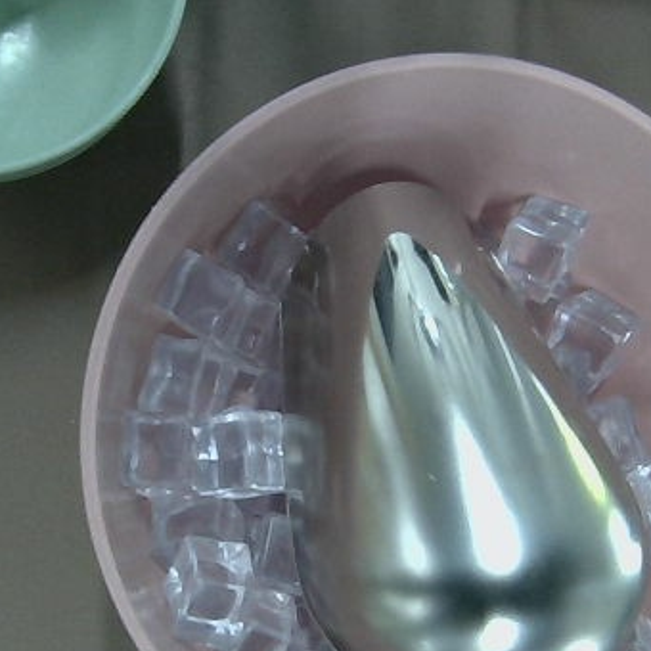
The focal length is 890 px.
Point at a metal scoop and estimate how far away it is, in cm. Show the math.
Location: (464, 514)
Endpoints: (335, 646), (617, 475)
Size in pixels = sqrt((617 - 335)^2 + (646 - 475)^2) = 330 px
Physical size ≈ 8.7 cm
Distance = focal length * physical size / size in pixels = 890 * 8.7 / 330 = 23.5 cm
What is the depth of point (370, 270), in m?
0.251
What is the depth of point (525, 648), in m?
0.222
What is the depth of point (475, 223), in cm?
28.9
